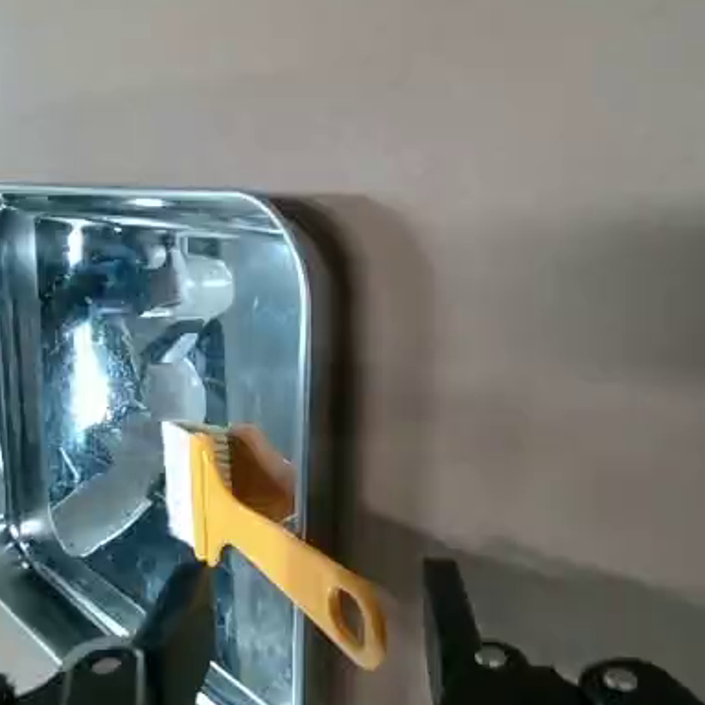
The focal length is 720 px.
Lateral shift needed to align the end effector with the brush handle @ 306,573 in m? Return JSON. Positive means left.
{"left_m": 0.004}
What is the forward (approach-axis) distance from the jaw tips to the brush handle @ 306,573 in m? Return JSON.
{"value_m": 0.015}
